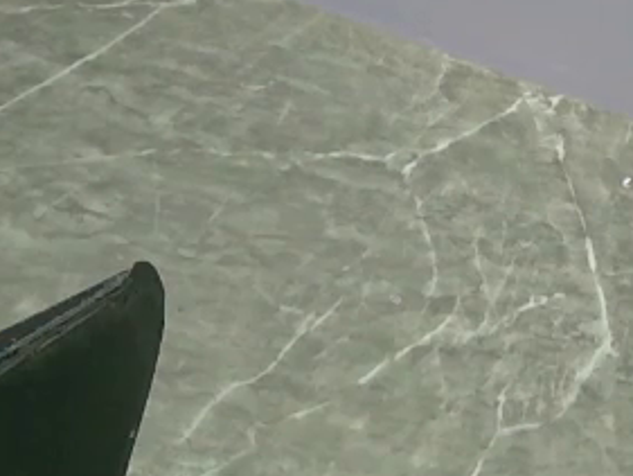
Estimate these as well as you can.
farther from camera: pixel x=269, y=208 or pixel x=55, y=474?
pixel x=269, y=208

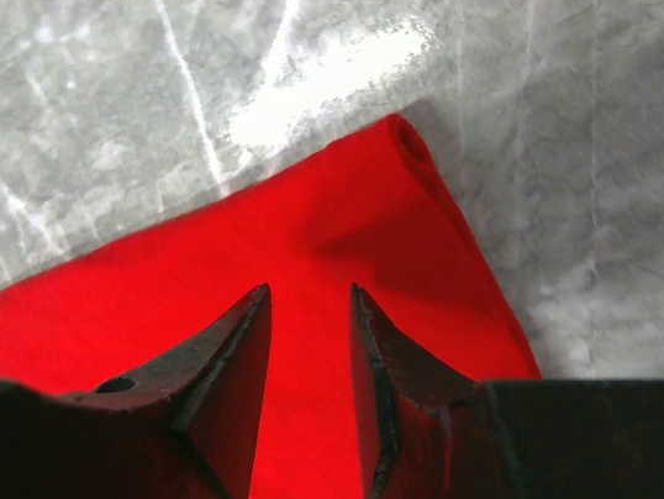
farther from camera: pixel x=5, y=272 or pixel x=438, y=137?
pixel x=5, y=272

